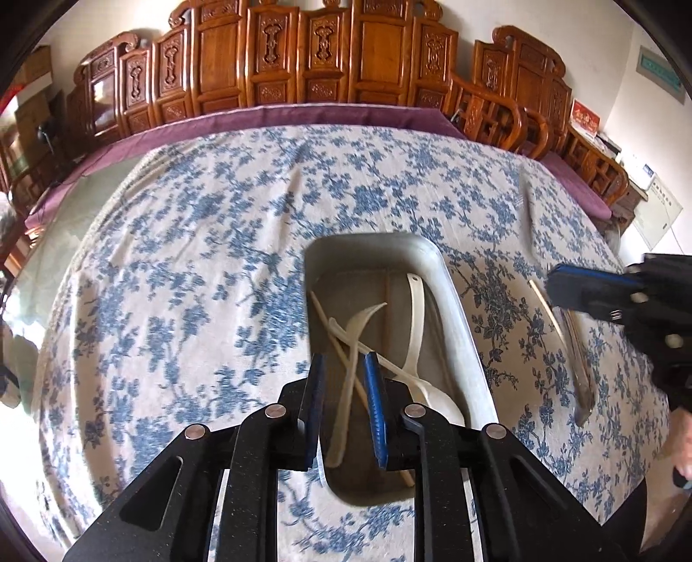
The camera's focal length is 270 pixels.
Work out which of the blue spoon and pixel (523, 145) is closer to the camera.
Not in the image

Tell me if the white spoon seen at (415, 329) is nearer to the camera than 500 millimetres.
Yes

Which is farther out, pixel (153, 186) or the flowered tablecloth seen at (182, 277)?
Pixel (153, 186)

Find the metal tray and give the pixel.
(455, 304)

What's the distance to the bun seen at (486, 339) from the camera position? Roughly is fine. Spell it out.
Not found

